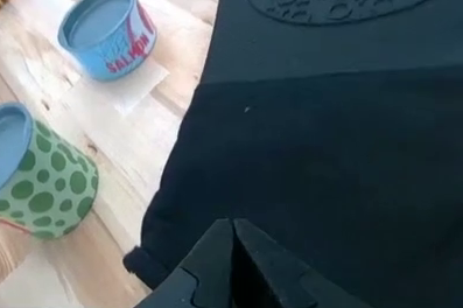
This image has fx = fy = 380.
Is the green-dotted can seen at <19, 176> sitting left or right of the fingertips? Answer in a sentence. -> To bring the tool in line with the green-dotted can seen at <19, 176>, nudge it left.
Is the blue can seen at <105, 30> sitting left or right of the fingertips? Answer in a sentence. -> To bring the tool in line with the blue can seen at <105, 30>, nudge it left.
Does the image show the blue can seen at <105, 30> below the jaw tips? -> No.
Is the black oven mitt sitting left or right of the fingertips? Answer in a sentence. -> To bring the tool in line with the black oven mitt, nudge it right.
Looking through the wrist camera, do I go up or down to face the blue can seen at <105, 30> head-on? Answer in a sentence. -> In this camera frame, the fingers aim at the blue can seen at <105, 30> once they move up.
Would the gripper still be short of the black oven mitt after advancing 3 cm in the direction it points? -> Yes.
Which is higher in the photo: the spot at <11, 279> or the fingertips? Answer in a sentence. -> In the photo, the fingertips appear higher than the spot at <11, 279>.
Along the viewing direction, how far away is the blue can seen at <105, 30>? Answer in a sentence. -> Measured from the camera, the blue can seen at <105, 30> is 27.3 cm away.
